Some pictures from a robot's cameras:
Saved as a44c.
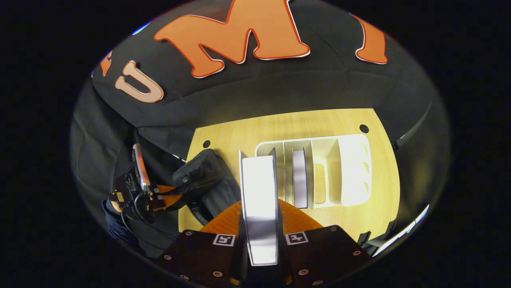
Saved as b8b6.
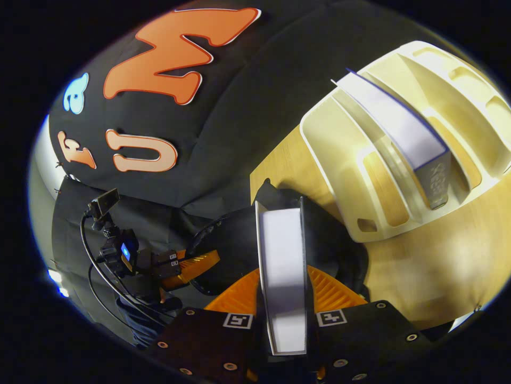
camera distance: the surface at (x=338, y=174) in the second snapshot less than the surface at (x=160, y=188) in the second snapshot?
Yes.
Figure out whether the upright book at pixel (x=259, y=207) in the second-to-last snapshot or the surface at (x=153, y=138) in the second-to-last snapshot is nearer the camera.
The upright book at pixel (x=259, y=207) in the second-to-last snapshot.
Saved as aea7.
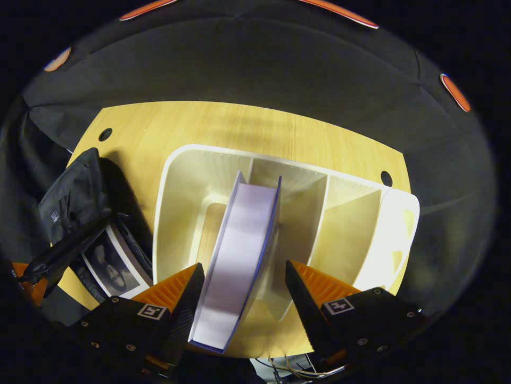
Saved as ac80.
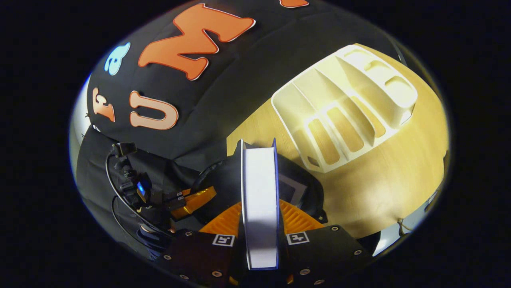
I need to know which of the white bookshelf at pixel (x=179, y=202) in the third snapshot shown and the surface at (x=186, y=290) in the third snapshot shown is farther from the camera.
The white bookshelf at pixel (x=179, y=202) in the third snapshot shown.
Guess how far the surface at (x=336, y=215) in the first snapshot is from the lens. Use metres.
0.356 metres.
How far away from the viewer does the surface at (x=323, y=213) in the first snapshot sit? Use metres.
0.380 metres.
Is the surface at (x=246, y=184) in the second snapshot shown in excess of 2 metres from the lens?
No.
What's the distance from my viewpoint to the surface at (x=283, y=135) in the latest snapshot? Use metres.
0.506 metres.
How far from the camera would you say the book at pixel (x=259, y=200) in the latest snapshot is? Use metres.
0.105 metres.
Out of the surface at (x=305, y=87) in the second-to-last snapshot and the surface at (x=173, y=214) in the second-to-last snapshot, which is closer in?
The surface at (x=173, y=214) in the second-to-last snapshot.
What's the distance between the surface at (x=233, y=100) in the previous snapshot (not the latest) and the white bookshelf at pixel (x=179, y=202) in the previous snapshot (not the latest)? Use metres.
0.334 metres.
